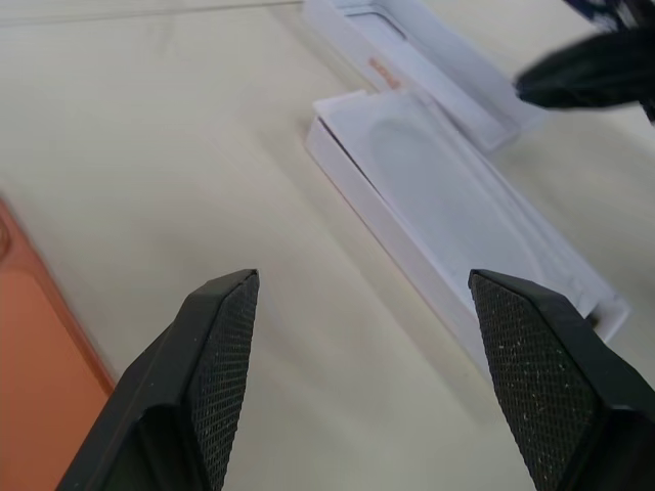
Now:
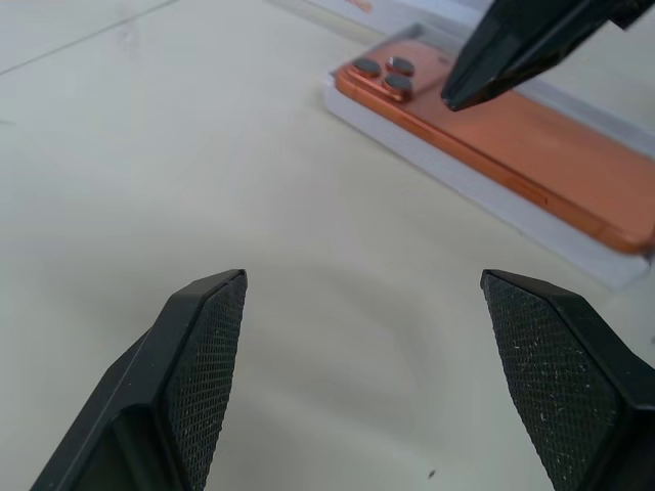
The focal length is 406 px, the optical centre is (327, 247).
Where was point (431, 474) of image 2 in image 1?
out of view
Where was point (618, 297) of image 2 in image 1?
hidden
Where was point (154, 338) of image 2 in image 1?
on the gripper
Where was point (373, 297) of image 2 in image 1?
[303, 392]
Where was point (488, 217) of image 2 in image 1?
[445, 335]
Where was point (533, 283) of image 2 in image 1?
on the gripper
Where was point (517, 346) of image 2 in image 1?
on the gripper
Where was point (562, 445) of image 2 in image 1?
on the gripper
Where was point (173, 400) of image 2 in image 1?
on the gripper
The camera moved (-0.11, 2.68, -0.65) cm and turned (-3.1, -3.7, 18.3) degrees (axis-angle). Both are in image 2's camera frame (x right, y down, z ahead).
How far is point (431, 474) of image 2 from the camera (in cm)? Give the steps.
Same point in image 1: out of view, so can't triangulate
Depth by eye ≈ 12.4 cm
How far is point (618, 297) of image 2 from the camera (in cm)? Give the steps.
Same point in image 1: hidden, so can't triangulate
Depth by eye ≈ 19.0 cm
